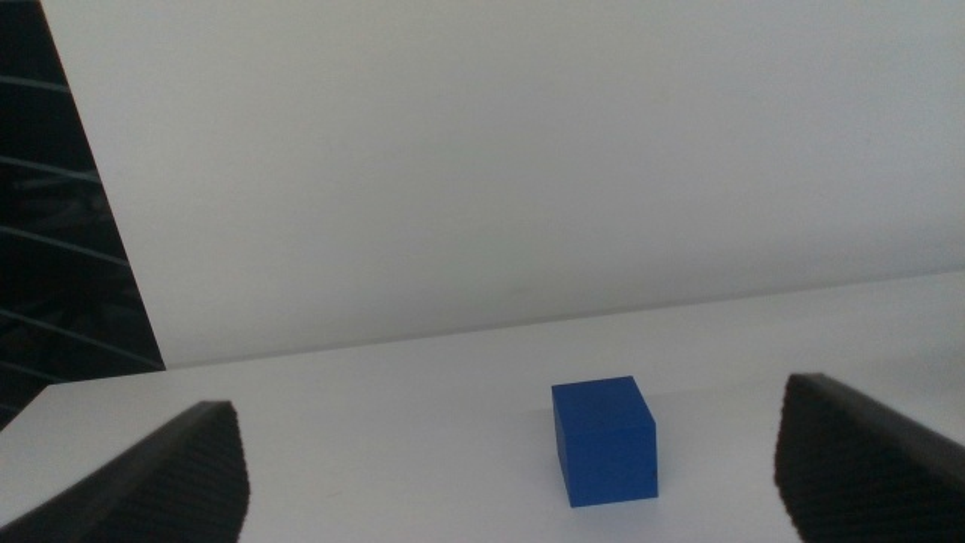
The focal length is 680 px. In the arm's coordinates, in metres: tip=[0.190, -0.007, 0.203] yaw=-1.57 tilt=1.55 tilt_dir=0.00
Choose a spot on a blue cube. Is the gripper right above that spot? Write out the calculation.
Blue cube: pixel (605, 439)
Where the gripper would land: below the picture
Gap right in the picture ≈ 0.049 m
Gap up in the picture ≈ 0.206 m
Picture right, in the arm's axes = (cos(yaw), sin(yaw)) = (cos(-1.57), sin(-1.57)) = (0.001, -1.000)
Picture up, in the arm's axes = (-sin(yaw), cos(yaw)) = (1.000, 0.001)
Move = gap right × picture right + gap up × picture up = 0.049 × (0.001, -1.000) + 0.206 × (1.000, 0.001) = (0.206, -0.049) m
Target = tip + move = (0.190, -0.007) + (0.206, -0.049) = (0.396, -0.056) m
Length of the move = √(0.206² + (-0.049)²) = 0.212 m
Lined up (within 0.02 m)? 0.212 ≥ 0.02, so no
